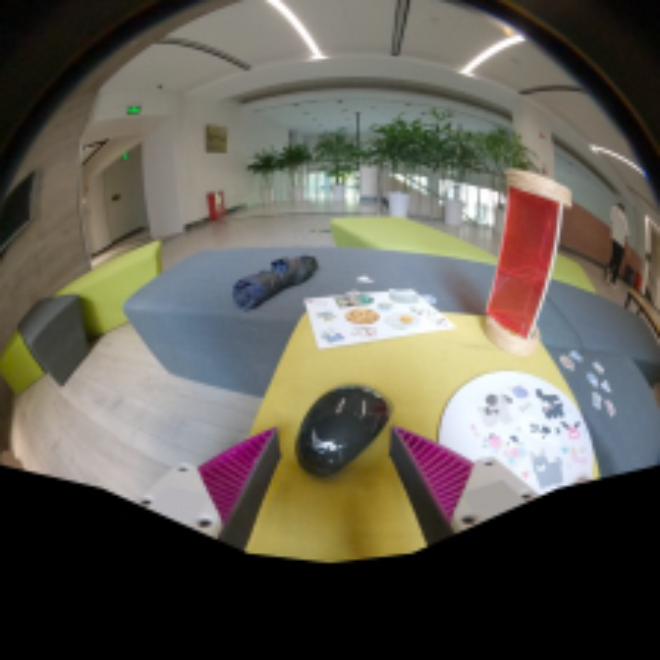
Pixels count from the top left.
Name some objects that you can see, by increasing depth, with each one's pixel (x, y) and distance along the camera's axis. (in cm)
black computer mouse: [343, 422]; 20.0 cm
red transparent cylinder: [531, 228]; 23.1 cm
white sticker sheet: [346, 319]; 38.4 cm
green upholstered bench: [360, 231]; 107.8 cm
framed picture: [216, 137]; 375.7 cm
red fire extinguisher box: [216, 204]; 437.2 cm
green potted plant: [337, 154]; 476.4 cm
green potted plant: [293, 157]; 494.7 cm
green potted plant: [266, 163]; 511.1 cm

